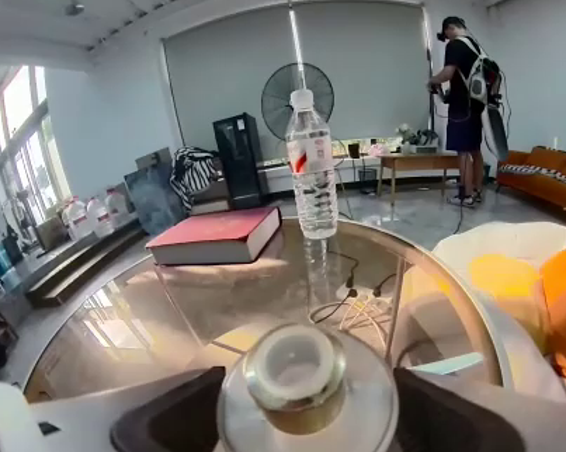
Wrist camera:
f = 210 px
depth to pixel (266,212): 16 inches
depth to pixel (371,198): 88 inches
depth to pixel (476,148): 56 inches
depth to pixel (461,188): 63 inches
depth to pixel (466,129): 54 inches
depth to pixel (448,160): 66 inches
